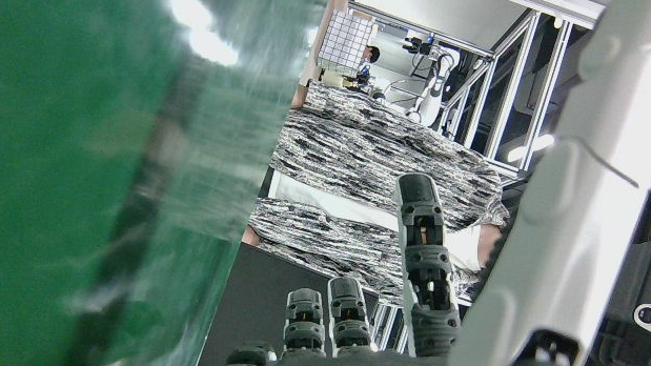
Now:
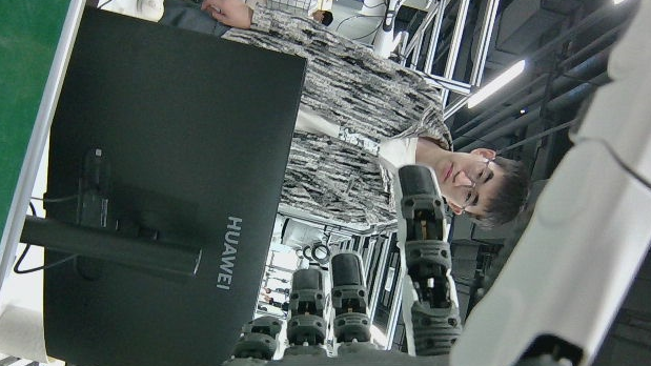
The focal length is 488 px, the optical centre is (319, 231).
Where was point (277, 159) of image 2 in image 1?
out of view
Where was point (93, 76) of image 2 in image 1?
hidden
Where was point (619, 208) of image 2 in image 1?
moved
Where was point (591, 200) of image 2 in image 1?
moved
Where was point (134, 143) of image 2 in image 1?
hidden
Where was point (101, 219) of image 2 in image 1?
out of view
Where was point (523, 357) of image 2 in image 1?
on the gripper
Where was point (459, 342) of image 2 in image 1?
on the gripper
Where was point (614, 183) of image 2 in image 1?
moved
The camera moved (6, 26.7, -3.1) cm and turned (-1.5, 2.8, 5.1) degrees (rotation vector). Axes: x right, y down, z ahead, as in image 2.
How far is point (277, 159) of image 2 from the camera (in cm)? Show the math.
Match in image 1: out of view, so can't triangulate
Estimated depth ~ 61.5 cm
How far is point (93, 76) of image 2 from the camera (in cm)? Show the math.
Match in image 1: hidden, so can't triangulate
Estimated depth ~ 62.0 cm
